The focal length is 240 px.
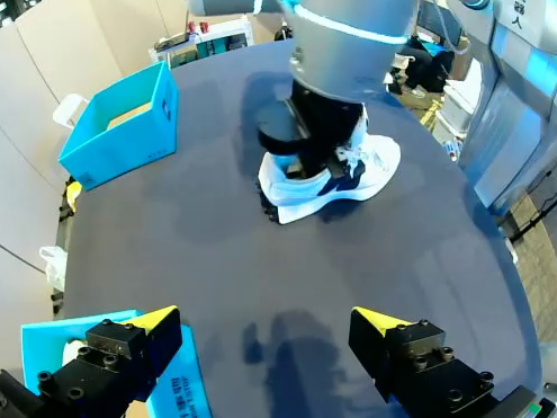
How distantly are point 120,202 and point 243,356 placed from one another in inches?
17.26

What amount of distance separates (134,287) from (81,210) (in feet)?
1.078

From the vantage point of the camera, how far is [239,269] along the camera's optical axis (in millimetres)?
369

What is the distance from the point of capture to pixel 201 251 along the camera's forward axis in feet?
1.286

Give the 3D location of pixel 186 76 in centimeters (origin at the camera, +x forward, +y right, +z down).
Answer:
(81.1, -36.7, -54.9)

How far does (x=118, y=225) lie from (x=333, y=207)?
1.484ft

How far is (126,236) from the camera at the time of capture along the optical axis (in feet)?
1.386

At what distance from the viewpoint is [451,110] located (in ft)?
4.171

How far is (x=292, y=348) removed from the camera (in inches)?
11.71

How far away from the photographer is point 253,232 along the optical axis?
40.4cm

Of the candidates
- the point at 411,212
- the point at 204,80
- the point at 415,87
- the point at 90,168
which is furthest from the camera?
the point at 415,87

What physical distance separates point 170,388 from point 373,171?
0.443 metres

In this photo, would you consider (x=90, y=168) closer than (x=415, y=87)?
Yes

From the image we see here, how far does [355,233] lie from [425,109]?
2.166 meters

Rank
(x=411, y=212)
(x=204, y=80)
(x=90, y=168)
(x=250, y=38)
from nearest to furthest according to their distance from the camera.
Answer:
(x=411, y=212) → (x=90, y=168) → (x=204, y=80) → (x=250, y=38)

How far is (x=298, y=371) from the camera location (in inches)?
10.93

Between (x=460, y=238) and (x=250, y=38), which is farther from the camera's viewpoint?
(x=250, y=38)

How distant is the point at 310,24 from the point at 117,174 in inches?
23.02

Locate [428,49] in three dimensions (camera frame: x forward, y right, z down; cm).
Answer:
(160.7, 150.2, -160.2)

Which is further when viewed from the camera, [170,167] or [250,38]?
[250,38]

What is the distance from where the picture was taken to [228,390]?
0.870 feet

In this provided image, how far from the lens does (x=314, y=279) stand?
351mm

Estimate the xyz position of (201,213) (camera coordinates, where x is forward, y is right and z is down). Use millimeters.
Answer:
(435, -145, 8)
